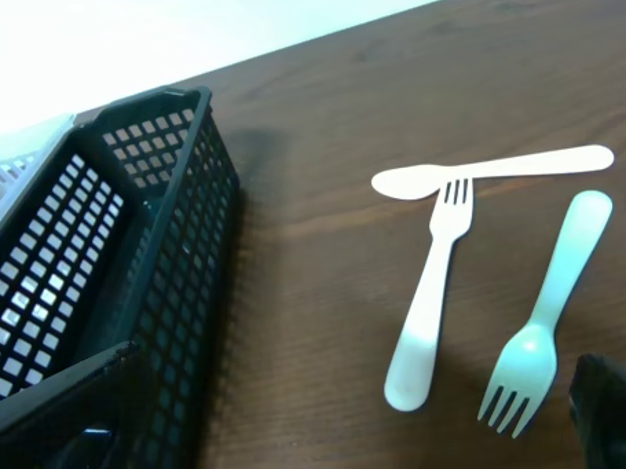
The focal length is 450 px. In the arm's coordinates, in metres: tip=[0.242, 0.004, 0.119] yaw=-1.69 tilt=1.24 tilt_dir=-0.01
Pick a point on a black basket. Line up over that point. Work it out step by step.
Black basket: at (76, 251)
Spot straight below the gripper: below the picture
Gap right in the picture ≈ -0.244 m
Gap up in the picture ≈ 0.169 m
Picture right, in the arm's axes = (cos(yaw), sin(yaw)) = (cos(-1.69), sin(-1.69)) = (-0.119, -0.993)
Picture up, in the arm's axes = (-sin(yaw), cos(yaw)) = (0.993, -0.119)
Move = gap right × picture right + gap up × picture up = -0.244 × (-0.119, -0.993) + 0.169 × (0.993, -0.119) = (0.197, 0.222) m
New position = tip + move = (0.242, 0.004) + (0.197, 0.222) = (0.439, 0.226) m
Length of the move = √(0.197² + 0.222²) = 0.297 m
Lined up to begin with (within 0.02 m)? 0.297 ≥ 0.02, so no
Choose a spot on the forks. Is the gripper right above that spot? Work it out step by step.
Forks: at (431, 297)
Spot straight below the gripper: below the picture
Gap right in the picture ≈ 0.001 m
Gap up in the picture ≈ 0.110 m
Picture right, in the arm's axes = (cos(yaw), sin(yaw)) = (cos(-1.69), sin(-1.69)) = (-0.119, -0.993)
Picture up, in the arm's axes = (-sin(yaw), cos(yaw)) = (0.993, -0.119)
Move = gap right × picture right + gap up × picture up = 0.001 × (-0.119, -0.993) + 0.110 × (0.993, -0.119) = (0.109, -0.014) m
New position = tip + move = (0.242, 0.004) + (0.109, -0.014) = (0.351, -0.010) m
Length of the move = √(0.109² + (-0.014)²) = 0.110 m
Lined up (within 0.02 m)? 0.110 ≥ 0.02, so no
